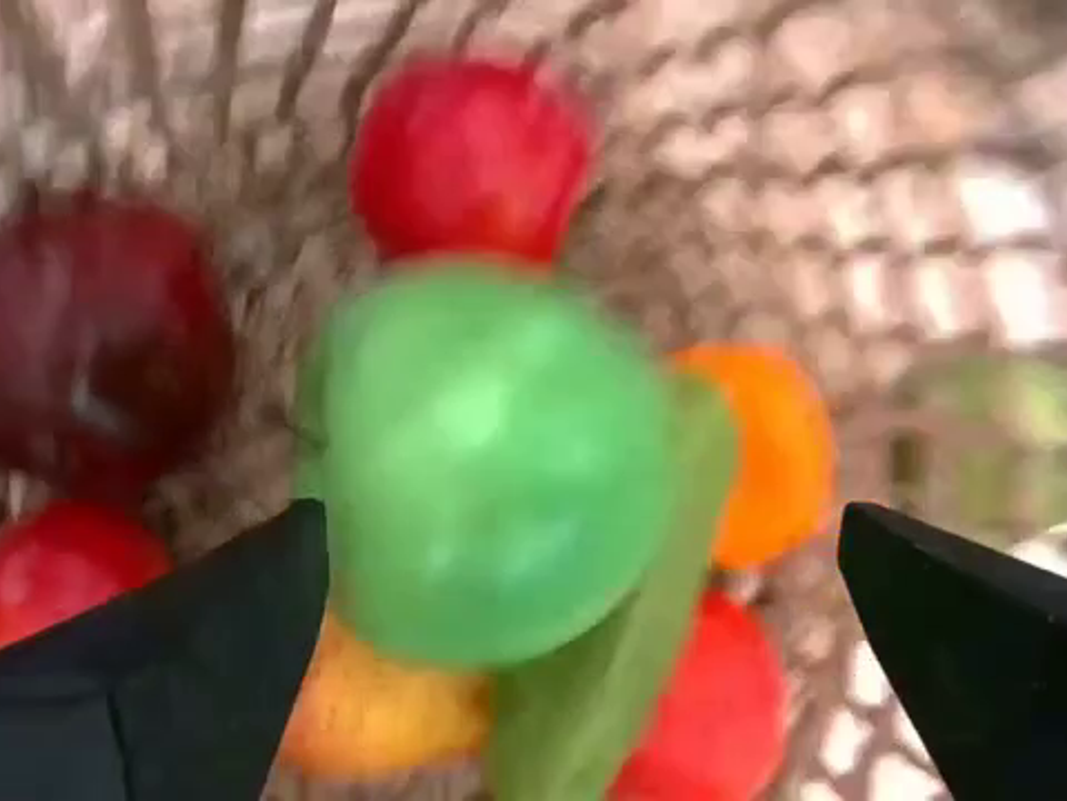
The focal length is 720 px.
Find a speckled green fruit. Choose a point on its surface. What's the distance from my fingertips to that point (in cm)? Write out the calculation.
Where the fingertips would meet: pixel (598, 527), depth ≈ 10.9 cm
Speckled green fruit: pixel (485, 399), depth ≈ 13.0 cm
Ahead = object depth − fingertip depth = 13.0 − 10.9 = 2.1 cm
Right of the fingertips ≈ -1.8 cm
Down from the fingertips ≈ -1.9 cm
Straight-line distance = √(ahead² + right² + down²) = √(2.1² + (-1.8)² + (-1.9)²) = 3.4 cm
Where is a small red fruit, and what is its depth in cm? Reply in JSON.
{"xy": [76, 555], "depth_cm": 19.6}
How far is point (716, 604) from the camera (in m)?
0.211
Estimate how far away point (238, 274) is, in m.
0.256
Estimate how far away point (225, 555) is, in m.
0.084
